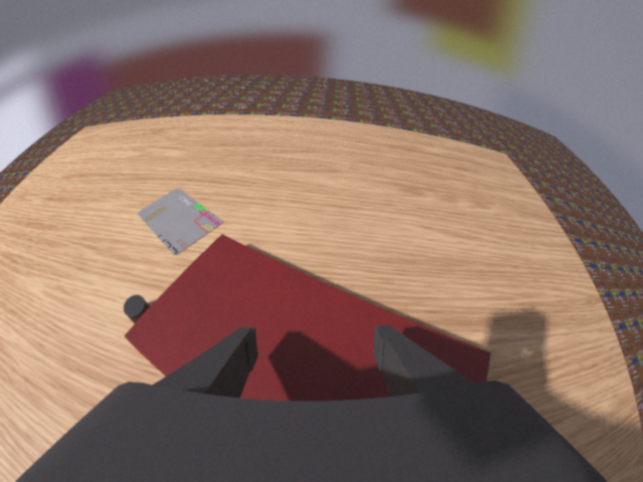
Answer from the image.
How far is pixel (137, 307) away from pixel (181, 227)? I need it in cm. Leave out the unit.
9.3

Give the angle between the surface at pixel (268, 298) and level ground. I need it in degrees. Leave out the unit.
0

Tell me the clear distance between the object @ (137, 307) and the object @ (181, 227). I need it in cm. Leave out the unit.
5.0

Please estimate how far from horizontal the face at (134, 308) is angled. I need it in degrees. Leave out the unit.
1

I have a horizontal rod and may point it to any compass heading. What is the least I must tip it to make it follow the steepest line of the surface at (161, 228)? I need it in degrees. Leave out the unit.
0

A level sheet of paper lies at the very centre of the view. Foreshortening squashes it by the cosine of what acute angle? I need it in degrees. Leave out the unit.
44

